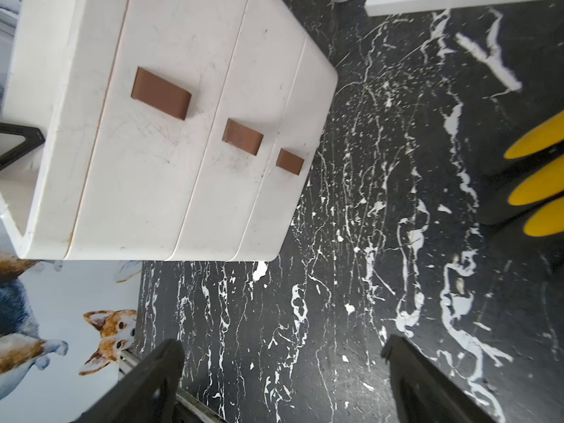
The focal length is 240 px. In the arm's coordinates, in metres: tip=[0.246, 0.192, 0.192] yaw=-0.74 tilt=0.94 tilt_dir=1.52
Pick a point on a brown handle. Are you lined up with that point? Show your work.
Brown handle: pixel (161, 93)
Going straight down, the gripper lands at: (408, 303)
Offset right in the picture ~ -0.102 m
Offset up in the picture ~ 0.148 m
Picture right, in the arm's axes = (cos(yaw), sin(yaw)) = (cos(-0.74), sin(-0.74)) = (0.738, -0.674)
Picture up, in the arm's axes = (-sin(yaw), cos(yaw)) = (0.674, 0.738)
Move = offset right * picture right + offset up * picture up = -0.102 * (0.738, -0.674) + 0.148 * (0.674, 0.738) = (0.024, 0.178) m
Target = tip + move = (0.246, 0.192) + (0.024, 0.178) = (0.270, 0.370) m
Distance to move = sqrt(0.024**2 + 0.178**2) = 0.180 m
Lined up (within 0.02 m)? 0.180 >= 0.02, so no
